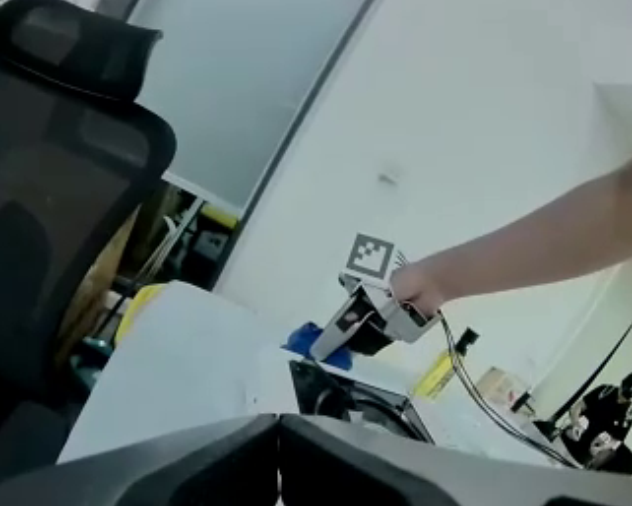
The spot at column 384, row 22 nearer to the lens than the spot at column 296, row 52? Answer yes or no.

Yes.

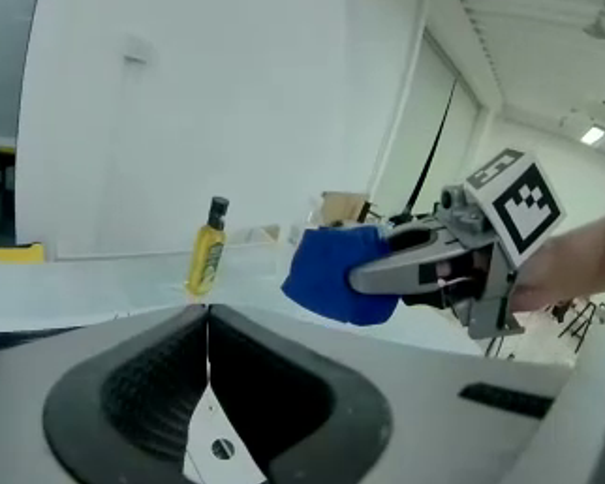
The spot at column 418, row 256 nearer to the lens than the spot at column 81, row 19? Answer yes or no.

Yes.

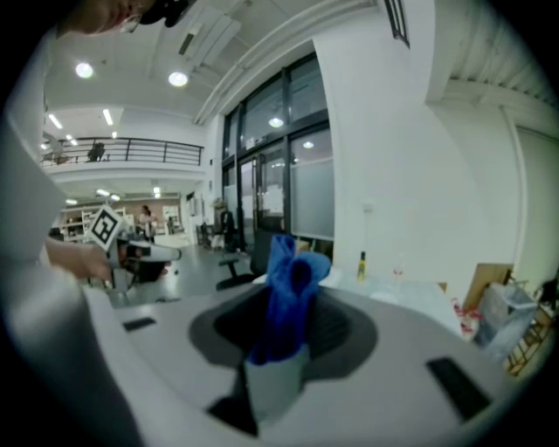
The spot at column 247, row 245 nearer to the lens than the spot at column 275, row 120? Answer yes or no.

No.

